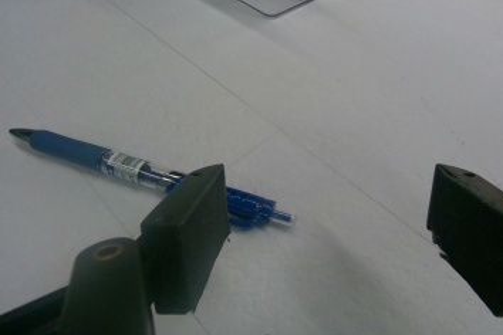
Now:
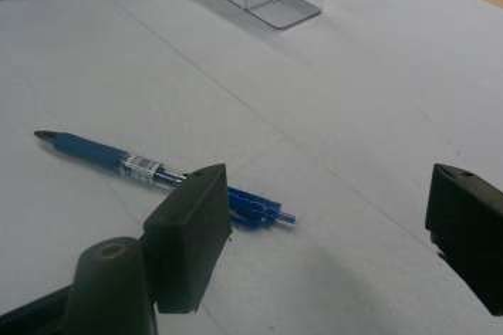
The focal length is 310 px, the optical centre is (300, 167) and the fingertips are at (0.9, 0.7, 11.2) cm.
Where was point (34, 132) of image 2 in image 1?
[10, 130]
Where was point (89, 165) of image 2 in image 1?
[70, 163]
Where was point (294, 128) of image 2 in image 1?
[289, 120]
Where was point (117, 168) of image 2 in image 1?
[98, 166]
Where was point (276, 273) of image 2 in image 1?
[271, 275]
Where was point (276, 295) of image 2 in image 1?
[271, 300]
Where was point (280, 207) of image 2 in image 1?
[275, 205]
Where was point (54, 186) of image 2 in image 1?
[32, 187]
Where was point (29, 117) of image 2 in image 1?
[4, 114]
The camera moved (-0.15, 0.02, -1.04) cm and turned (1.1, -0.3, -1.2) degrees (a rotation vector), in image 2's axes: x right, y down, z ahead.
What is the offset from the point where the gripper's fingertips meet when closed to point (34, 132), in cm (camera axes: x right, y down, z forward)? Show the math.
Match in image 1: (10, 130)
Lens distortion: small
Corrected for the turn = (10, 130) rotated by (-1.1, 0.3, 1.2) degrees = (14, 130)
Shift in x = 14 - 34 = -20 px
Pixels from centre = 14 - 300 = -286 px
Depth = (focal length · move right - pixels from centre · move ahead) / shift = (310 · (-0.15) - (-286) · (-1.04)) / (-20) = (-46.5 - 297.44) / (-20) = -343.94 / (-20) = 17.2 cm
Right of the camera = (x - centre x) · depth / focal length = (34 - 300) · 17.2 / 310 = -14.8 cm
Down from the camera = (y - centre y) · depth / focal length = (132 - 167) · 17.2 / 310 = -1.9 cm
From the fingertips = (right, down, depth) - fingertips = (-14.8, -1.9, 17.2) - (0.9, 0.7, 11.2) = (-15.7, -2.6, 6.0) cm
Would closing now pinch that exact spot? no
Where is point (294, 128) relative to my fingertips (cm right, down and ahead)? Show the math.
Match in image 1: (289, 120)
Lens distortion: small
Corrected for the turn = (289, 120) rotated by (-1.1, 0.3, 1.2) degrees = (292, 126)
Shift in x = 292 - 294 = -2 px, too small to triangulate
Estimated depth ≈ 19.5 cm
Right of the camera = (x - centre x) · depth / focal length = (294 - 300) · 19.5 / 310 = -0.4 cm
Down from the camera = (y - centre y) · depth / focal length = (128 - 167) · 19.5 / 310 = -2.5 cm
From the fingertips = (right, down, depth) - fingertips = (-0.4, -2.5, 19.5) - (0.9, 0.7, 11.2) = (-1.3, -3.2, 8.3) cm
Would closing now pinch that exact spot? no
